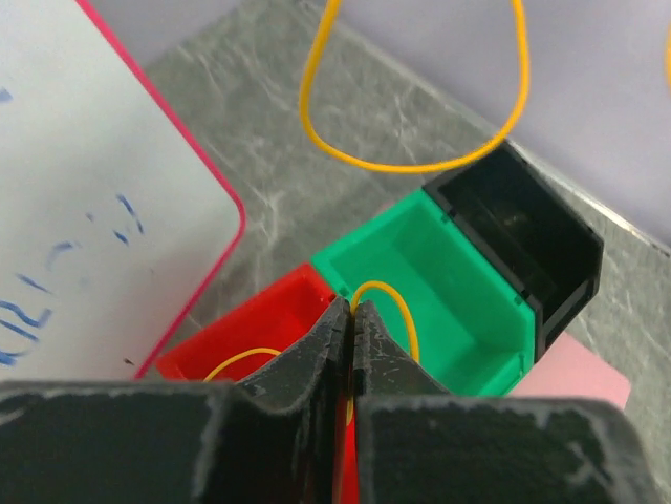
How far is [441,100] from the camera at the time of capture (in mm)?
554

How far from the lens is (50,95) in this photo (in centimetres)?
25.5

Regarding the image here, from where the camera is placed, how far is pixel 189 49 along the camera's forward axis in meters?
0.502

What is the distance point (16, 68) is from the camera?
0.242m

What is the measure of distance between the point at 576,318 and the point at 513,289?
148 mm

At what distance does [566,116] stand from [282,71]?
1.127 ft

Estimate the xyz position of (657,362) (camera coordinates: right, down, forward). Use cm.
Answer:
(34.2, 11.7, 44.8)

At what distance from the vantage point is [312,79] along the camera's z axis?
1.712 ft

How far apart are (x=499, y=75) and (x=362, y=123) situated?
7.55 inches

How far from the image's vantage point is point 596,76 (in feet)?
1.573

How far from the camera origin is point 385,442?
0.032 m

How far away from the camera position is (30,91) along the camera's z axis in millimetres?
248

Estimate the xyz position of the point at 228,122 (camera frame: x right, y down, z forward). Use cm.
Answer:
(-10.7, -13.1, 47.0)

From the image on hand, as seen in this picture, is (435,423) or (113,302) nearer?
(435,423)

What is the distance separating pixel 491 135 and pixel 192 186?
14.73 inches

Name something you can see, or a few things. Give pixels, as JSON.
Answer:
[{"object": "cable", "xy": [402, 302]}]

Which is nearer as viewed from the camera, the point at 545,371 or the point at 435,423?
the point at 435,423

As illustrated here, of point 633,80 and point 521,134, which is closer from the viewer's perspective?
point 633,80
